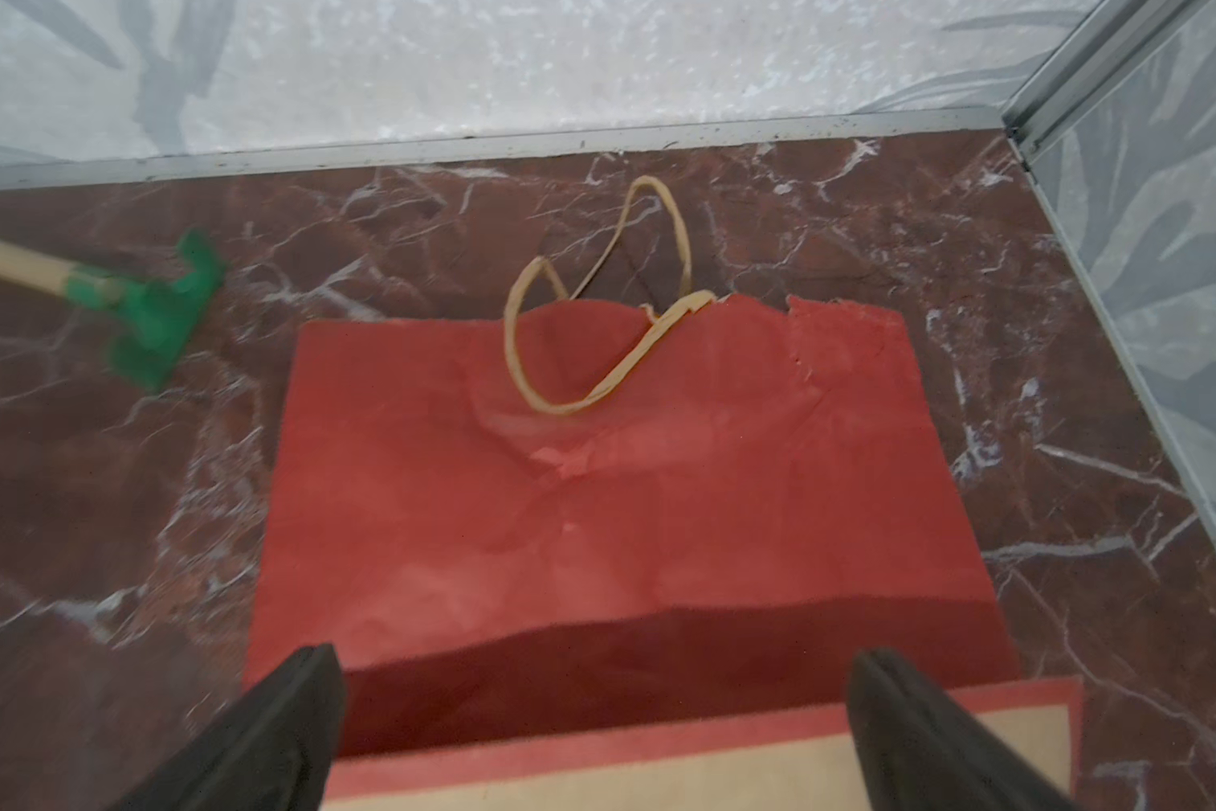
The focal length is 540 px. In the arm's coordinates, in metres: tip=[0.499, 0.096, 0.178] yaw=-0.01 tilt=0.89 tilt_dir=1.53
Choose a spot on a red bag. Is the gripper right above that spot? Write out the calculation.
Red bag: at (605, 493)
Spot straight below the gripper: (576, 643)
Offset right in the image ≈ 0.012 m
Offset up in the image ≈ 0.059 m
Image right, in the arm's axes = (cos(yaw), sin(yaw)) = (cos(-0.01), sin(-0.01)) = (1.000, -0.010)
Image up, in the arm's axes = (-sin(yaw), cos(yaw)) = (0.010, 1.000)
Move = offset right × image right + offset up × image up = 0.012 × (1.000, -0.010) + 0.059 × (0.010, 1.000) = (0.013, 0.059) m
Target = tip + move = (0.499, 0.096) + (0.013, 0.059) = (0.512, 0.155) m
Distance to move = √(0.013² + 0.059²) = 0.060 m
Lined up (within 0.02 m)? 0.060 ≥ 0.02, so no
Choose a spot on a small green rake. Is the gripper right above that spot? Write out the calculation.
Small green rake: at (155, 306)
Spot straight below the gripper: (576, 643)
Offset right in the image ≈ -0.220 m
Offset up in the image ≈ 0.143 m
Image right, in the arm's axes = (cos(yaw), sin(yaw)) = (cos(-0.01), sin(-0.01)) = (1.000, -0.010)
Image up, in the arm's axes = (-sin(yaw), cos(yaw)) = (0.010, 1.000)
Move = offset right × image right + offset up × image up = -0.220 × (1.000, -0.010) + 0.143 × (0.010, 1.000) = (-0.219, 0.145) m
Target = tip + move = (0.499, 0.096) + (-0.219, 0.145) = (0.280, 0.241) m
Distance to move = √((-0.219)² + 0.145²) = 0.263 m
Lined up (within 0.02 m)? 0.263 ≥ 0.02, so no
